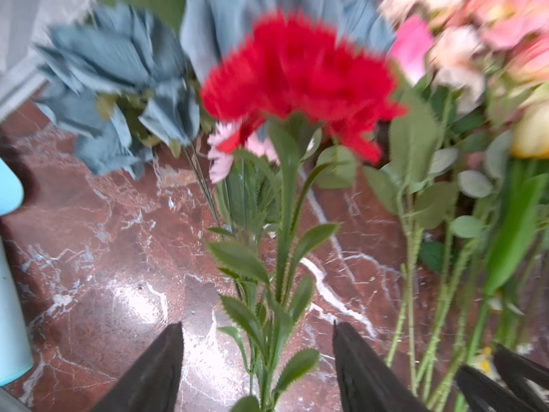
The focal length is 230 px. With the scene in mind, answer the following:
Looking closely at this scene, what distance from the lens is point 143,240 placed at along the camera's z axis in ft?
0.650

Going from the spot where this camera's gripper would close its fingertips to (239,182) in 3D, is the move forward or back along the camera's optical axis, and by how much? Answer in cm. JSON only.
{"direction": "forward", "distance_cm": 6.8}

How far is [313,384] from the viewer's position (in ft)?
0.755

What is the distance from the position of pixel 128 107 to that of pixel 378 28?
187mm

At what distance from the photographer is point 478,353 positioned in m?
0.249

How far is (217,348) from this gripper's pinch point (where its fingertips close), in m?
0.144

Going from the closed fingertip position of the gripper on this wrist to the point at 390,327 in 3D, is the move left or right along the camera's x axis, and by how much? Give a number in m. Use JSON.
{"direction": "right", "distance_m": 0.127}

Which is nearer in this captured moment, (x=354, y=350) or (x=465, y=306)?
(x=354, y=350)

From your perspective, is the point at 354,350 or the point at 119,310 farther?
the point at 119,310

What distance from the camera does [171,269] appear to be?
0.666ft

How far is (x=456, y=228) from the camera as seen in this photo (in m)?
0.220

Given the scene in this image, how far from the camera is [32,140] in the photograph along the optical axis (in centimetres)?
18.0

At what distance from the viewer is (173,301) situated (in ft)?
0.665

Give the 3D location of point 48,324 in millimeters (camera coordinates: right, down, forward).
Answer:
(-189, 93, 179)

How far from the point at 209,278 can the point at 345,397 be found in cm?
15.3

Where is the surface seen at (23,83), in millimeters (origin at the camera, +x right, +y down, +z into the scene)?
(-262, -119, 220)

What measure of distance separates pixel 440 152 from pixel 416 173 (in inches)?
1.36

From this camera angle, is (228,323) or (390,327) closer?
(228,323)

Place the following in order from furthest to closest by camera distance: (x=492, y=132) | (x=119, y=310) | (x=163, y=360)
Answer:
(x=492, y=132)
(x=119, y=310)
(x=163, y=360)

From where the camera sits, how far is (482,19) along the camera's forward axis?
20.3cm

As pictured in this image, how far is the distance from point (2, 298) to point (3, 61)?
21.5 cm

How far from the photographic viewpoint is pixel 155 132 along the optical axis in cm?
13.2

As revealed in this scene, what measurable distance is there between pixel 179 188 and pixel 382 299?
23.2 centimetres

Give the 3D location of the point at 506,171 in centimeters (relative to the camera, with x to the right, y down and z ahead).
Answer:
(20.8, -2.9, 22.3)

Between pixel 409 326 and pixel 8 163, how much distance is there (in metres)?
0.404

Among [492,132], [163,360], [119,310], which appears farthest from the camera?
[492,132]

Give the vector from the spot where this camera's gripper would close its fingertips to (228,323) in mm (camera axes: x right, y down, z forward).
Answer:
(-37, 53, 119)
